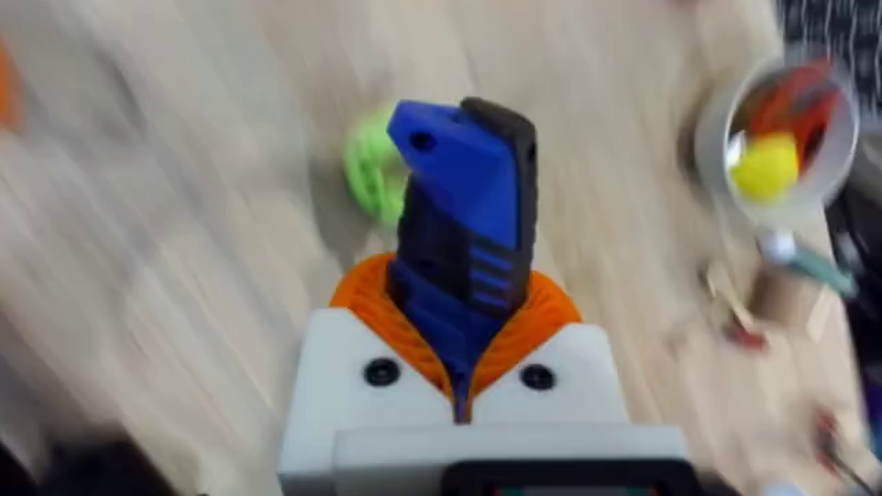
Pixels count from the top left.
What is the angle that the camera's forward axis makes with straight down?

21 deg

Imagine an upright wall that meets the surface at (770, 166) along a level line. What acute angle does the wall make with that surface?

70 deg

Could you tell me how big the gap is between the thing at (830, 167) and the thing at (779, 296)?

43 mm

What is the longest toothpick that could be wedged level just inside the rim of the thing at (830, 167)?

143 mm

